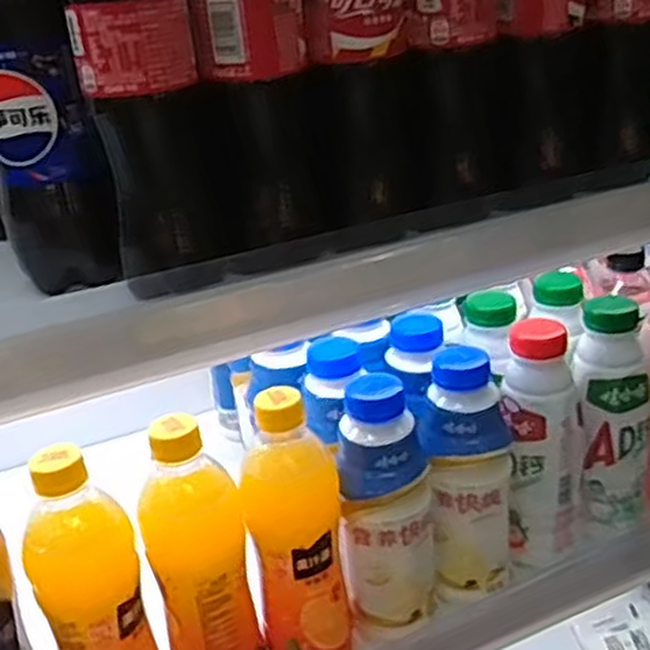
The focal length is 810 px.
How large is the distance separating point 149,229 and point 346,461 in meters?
0.20

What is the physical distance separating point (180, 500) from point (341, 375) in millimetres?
150

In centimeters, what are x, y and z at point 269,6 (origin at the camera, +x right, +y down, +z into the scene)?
(-2.9, -16.6, 41.8)

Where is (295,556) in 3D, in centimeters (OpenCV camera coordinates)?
(-1.9, 14.5, 50.7)

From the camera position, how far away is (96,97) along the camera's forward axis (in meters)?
0.42

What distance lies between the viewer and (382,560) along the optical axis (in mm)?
539

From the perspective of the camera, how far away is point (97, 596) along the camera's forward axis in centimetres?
46.6

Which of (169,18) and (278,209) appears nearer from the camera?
(169,18)

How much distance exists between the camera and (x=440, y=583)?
1.944 feet

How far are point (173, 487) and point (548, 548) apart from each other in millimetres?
299

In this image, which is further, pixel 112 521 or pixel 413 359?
pixel 413 359

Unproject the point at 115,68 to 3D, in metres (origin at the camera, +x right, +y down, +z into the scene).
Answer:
(-0.105, -0.128, 0.404)

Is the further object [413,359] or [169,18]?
[413,359]

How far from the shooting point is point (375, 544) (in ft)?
1.75

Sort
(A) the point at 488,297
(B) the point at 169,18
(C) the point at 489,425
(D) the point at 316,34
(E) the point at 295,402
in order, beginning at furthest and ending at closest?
(A) the point at 488,297
(C) the point at 489,425
(E) the point at 295,402
(D) the point at 316,34
(B) the point at 169,18

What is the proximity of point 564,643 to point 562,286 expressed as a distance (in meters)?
0.46

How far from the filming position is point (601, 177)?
0.55 metres

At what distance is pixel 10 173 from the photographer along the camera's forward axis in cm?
46.3

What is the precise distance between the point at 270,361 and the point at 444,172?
202mm

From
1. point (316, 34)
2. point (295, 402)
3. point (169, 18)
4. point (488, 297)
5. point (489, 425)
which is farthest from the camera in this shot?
point (488, 297)

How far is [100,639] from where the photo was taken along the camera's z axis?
0.47 meters

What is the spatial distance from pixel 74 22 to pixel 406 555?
0.38 metres

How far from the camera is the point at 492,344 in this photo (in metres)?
0.61
